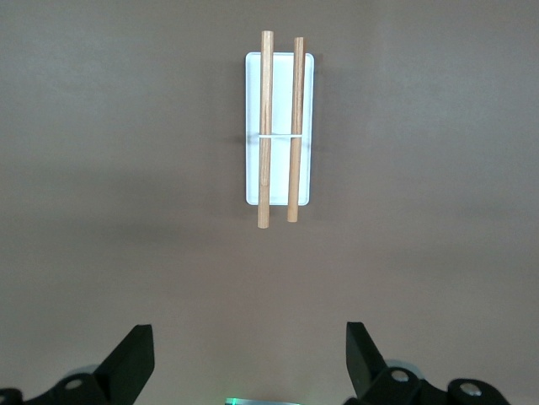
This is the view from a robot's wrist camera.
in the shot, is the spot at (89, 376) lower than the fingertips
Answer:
Yep
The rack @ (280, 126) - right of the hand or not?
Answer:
Yep
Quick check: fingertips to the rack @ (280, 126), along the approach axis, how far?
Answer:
Roughly 37.2 cm
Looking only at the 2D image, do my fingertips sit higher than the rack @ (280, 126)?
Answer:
Nope
